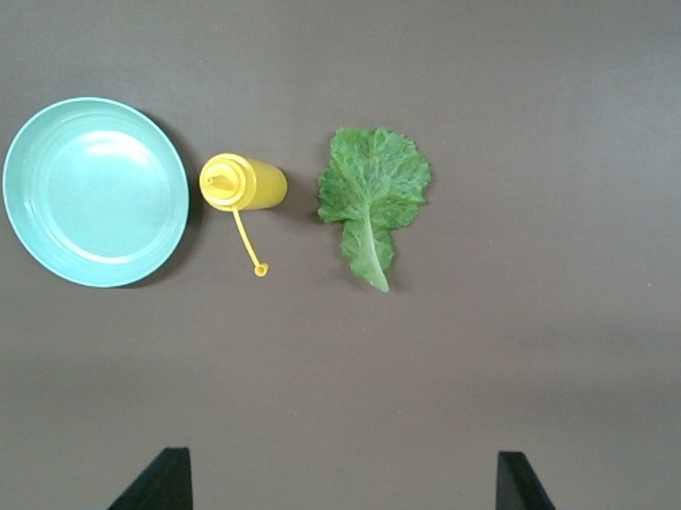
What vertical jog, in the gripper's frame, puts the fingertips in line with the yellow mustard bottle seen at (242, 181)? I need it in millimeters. Up by 103 millimeters.
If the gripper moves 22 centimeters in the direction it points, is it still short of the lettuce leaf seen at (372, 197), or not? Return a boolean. True
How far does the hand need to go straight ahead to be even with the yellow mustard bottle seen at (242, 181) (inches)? Roughly 10.7 inches.
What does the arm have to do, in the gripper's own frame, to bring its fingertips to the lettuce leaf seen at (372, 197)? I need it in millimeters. Right by 3 millimeters; up by 94 millimeters; forward by 396 millimeters.
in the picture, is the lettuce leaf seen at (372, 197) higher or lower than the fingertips Higher.
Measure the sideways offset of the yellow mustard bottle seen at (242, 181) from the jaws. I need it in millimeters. Left by 101 millimeters.
